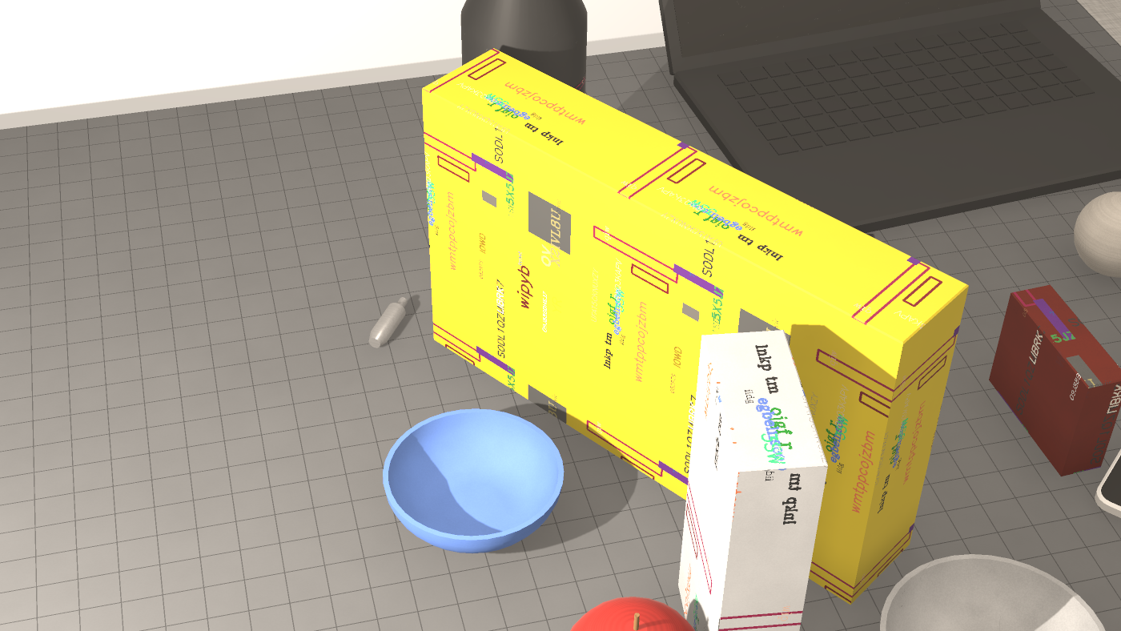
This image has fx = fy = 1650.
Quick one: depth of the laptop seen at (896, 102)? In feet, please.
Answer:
~4.1 ft
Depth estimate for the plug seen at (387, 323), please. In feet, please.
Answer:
~3.4 ft
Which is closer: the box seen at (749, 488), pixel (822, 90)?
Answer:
the box seen at (749, 488)
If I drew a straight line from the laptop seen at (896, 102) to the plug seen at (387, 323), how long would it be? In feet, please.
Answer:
~1.5 ft
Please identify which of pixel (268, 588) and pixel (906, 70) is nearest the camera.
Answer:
pixel (268, 588)
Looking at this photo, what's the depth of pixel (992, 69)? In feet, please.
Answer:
~4.2 ft
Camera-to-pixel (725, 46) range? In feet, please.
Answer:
~4.2 ft
